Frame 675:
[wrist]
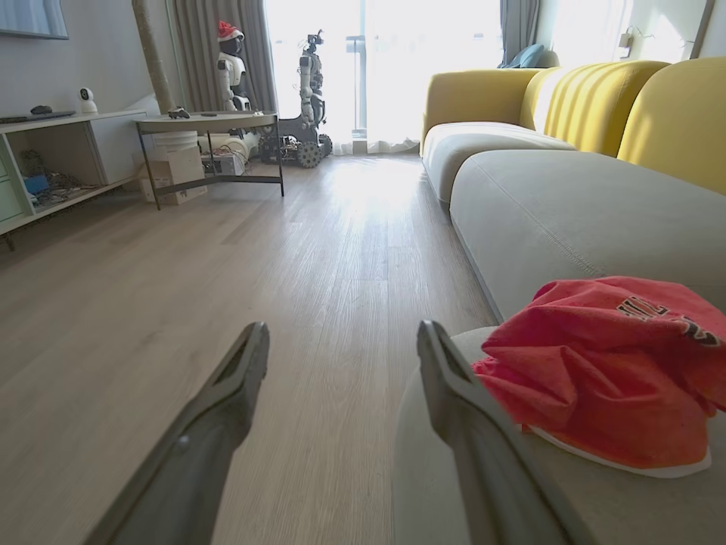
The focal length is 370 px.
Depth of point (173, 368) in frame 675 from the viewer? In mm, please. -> 910 mm.
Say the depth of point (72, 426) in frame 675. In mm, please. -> 742 mm.
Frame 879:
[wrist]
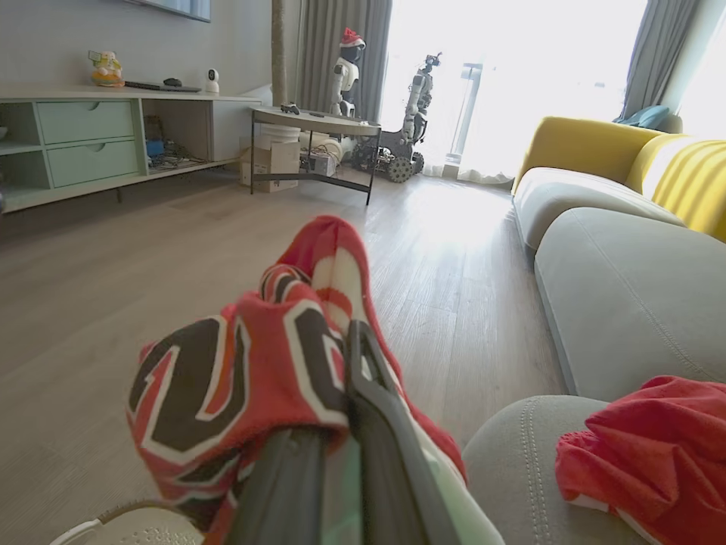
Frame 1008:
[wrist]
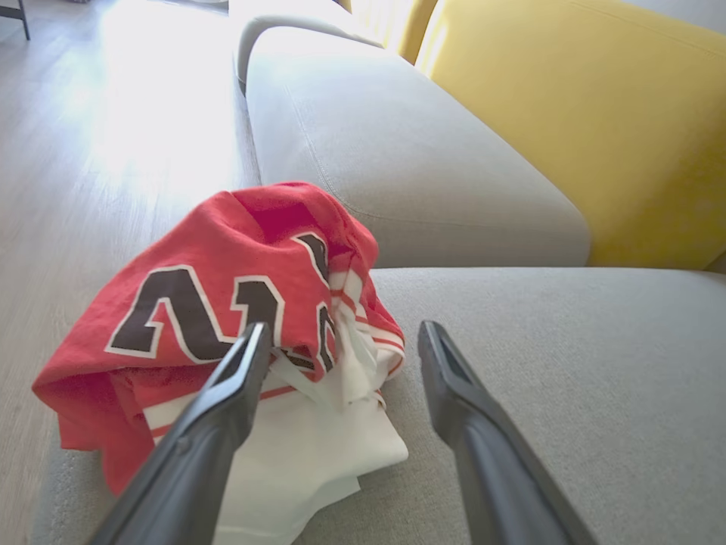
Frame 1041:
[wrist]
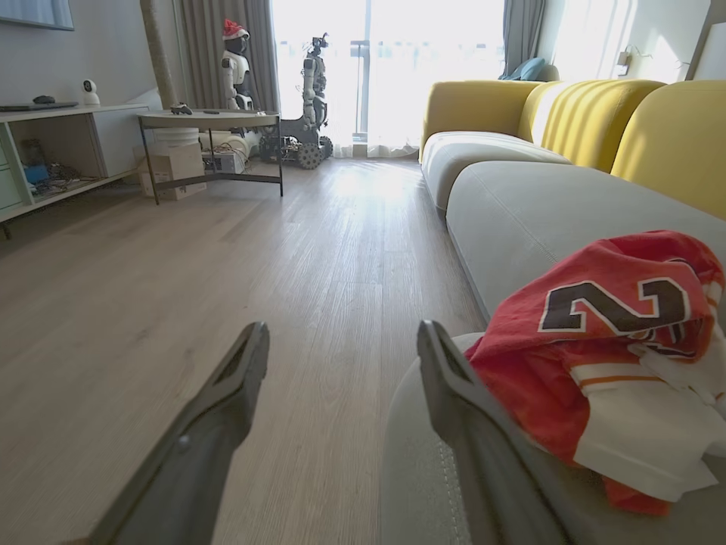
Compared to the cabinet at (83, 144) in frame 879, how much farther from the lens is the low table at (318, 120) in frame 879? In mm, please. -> 635 mm.
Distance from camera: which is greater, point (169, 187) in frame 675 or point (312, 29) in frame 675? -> Point (312, 29) in frame 675.
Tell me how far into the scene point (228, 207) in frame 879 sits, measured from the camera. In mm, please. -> 2037 mm.
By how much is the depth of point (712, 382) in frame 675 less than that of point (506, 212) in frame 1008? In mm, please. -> 447 mm.
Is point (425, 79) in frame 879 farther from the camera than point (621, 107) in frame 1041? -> Yes.
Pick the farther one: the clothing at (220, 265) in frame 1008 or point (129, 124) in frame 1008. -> Point (129, 124) in frame 1008.
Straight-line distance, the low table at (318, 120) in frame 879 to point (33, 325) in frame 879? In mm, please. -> 1610 mm.
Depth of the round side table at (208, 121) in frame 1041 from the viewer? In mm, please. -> 2014 mm.
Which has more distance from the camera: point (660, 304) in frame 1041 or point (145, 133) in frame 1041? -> Point (145, 133) in frame 1041.
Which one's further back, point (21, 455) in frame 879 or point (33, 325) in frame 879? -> Point (33, 325) in frame 879.
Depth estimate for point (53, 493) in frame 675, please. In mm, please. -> 609 mm.
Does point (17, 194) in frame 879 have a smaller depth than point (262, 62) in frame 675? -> Yes.
